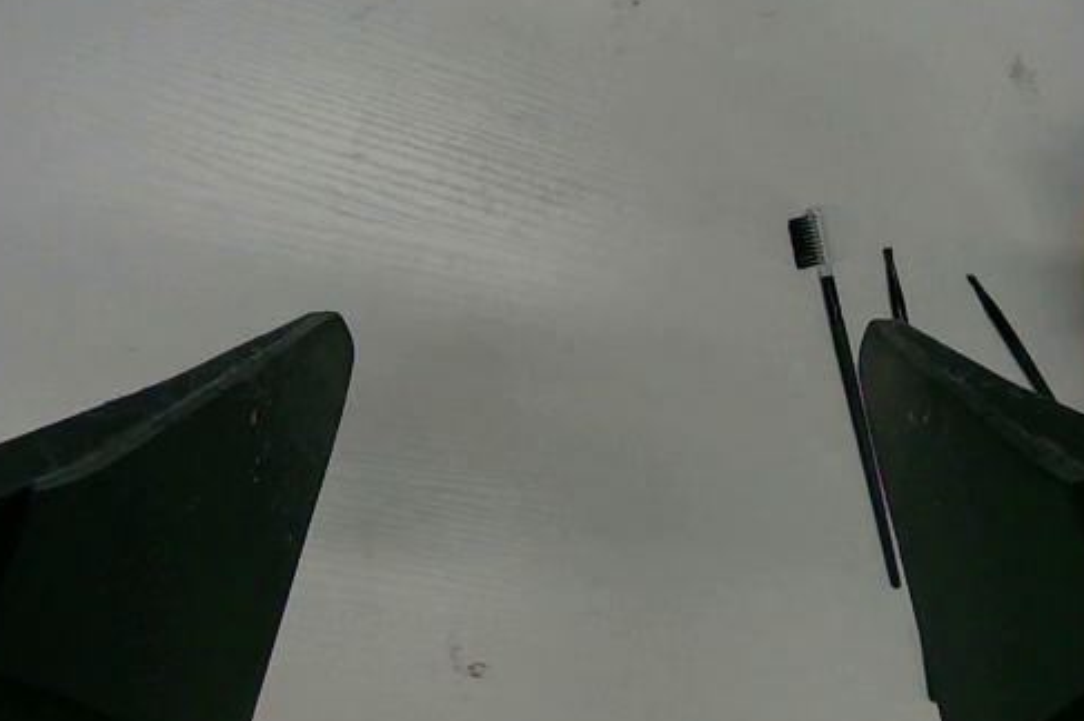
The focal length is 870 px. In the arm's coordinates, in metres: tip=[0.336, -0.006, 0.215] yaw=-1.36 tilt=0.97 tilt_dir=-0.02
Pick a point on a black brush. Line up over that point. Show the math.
Black brush: at (806, 230)
Where the gripper would land: (467, 301)
Offset right in the picture ≈ 0.143 m
Offset up in the picture ≈ 0.030 m
Picture right, in the arm's axes = (cos(yaw), sin(yaw)) = (cos(-1.36), sin(-1.36)) = (0.209, -0.978)
Picture up, in the arm's axes = (-sin(yaw), cos(yaw)) = (0.978, 0.209)
Move = offset right × picture right + offset up × picture up = 0.143 × (0.209, -0.978) + 0.030 × (0.978, 0.209) = (0.059, -0.134) m
Target = tip + move = (0.336, -0.006) + (0.059, -0.134) = (0.395, -0.140) m
Distance to move = √(0.059² + (-0.134)²) = 0.146 m
Lined up to begin with (within 0.02 m)? 0.146 ≥ 0.02, so no
